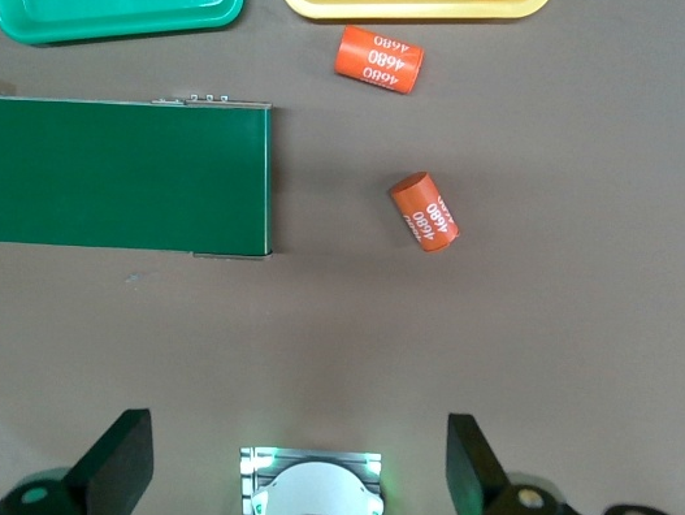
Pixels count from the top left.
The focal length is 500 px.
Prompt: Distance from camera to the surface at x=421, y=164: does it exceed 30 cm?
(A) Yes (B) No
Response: (A) Yes

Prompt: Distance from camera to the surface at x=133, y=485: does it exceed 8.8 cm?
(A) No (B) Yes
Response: (B) Yes

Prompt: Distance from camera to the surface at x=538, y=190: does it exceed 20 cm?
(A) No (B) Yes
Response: (B) Yes

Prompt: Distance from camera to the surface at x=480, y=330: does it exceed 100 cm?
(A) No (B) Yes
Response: (A) No

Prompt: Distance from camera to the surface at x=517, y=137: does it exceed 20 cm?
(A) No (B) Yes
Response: (B) Yes

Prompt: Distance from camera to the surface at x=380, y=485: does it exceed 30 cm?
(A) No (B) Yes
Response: (B) Yes

